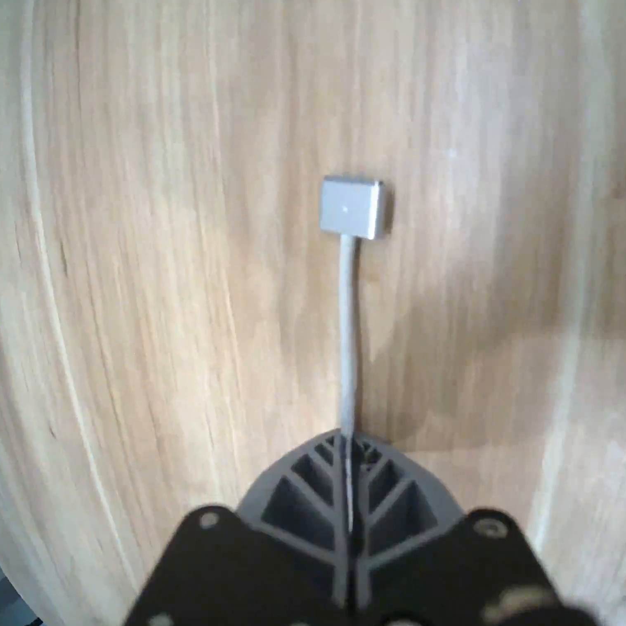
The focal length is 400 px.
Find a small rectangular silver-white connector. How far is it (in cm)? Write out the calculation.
Position in the image: (351, 201)
Edge pixels: (320, 204), (385, 210)
Size in the image = √((385 − 320)² + (210 − 204)²) = 65 px
Physical size ≈ 1.7 cm
Distance = focal length × physical size ÷ size in the image = 400 × 1.7 ÷ 65 = 10.5 cm
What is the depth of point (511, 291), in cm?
9.2
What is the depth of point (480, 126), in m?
0.085
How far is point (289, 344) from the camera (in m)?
0.120
